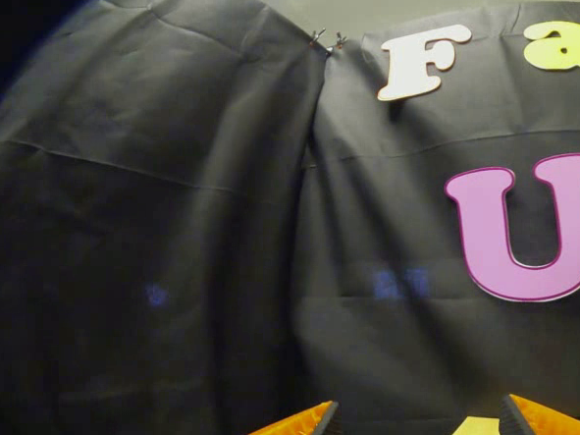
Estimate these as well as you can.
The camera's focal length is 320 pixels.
Which of the two, the spot at 541,53 or the spot at 171,376, is further from the camera?
=> The spot at 541,53 is deeper.
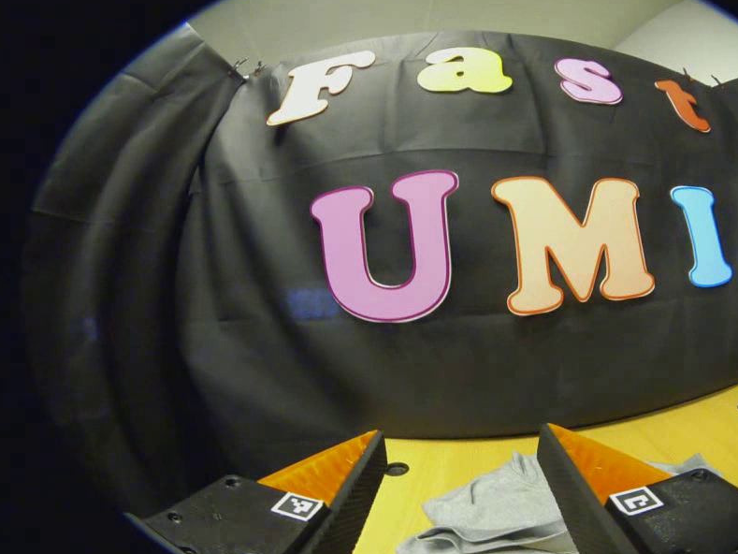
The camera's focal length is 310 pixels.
Which of the two, the grey garment located at 498,521 or the black cloth wall located at 468,371, is further from the camera?
=> The black cloth wall is deeper.
